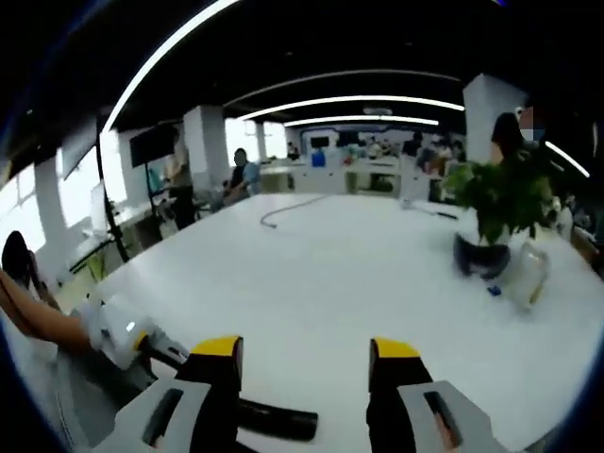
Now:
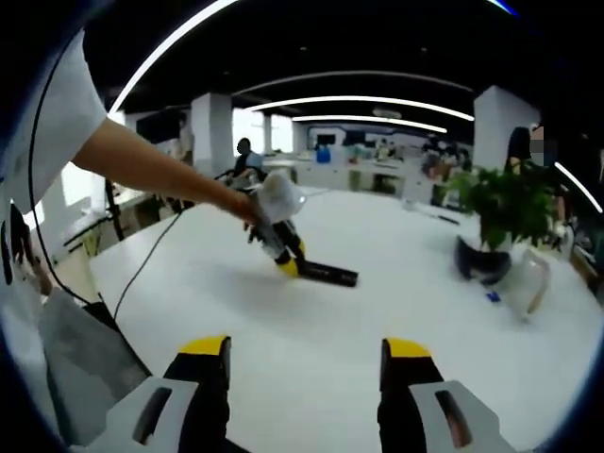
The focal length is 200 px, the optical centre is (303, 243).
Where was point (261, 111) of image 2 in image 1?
[253, 120]
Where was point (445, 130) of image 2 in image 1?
[437, 122]
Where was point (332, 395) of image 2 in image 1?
[341, 397]
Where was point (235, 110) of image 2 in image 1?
[227, 121]
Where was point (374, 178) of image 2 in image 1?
[370, 178]
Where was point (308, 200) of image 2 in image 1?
[306, 207]
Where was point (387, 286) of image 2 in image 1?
[388, 289]
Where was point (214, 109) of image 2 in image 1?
[206, 121]
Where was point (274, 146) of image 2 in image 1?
[268, 154]
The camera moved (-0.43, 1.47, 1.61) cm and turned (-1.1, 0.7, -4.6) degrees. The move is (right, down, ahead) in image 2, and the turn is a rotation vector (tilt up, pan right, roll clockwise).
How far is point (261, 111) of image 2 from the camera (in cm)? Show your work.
Match in image 1: (253, 120)
Lens distortion: too large to triangulate
Depth ~ 473.6 cm
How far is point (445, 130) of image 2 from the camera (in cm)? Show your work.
Match in image 1: (437, 122)
Lens distortion: too large to triangulate
Depth ~ 371.5 cm
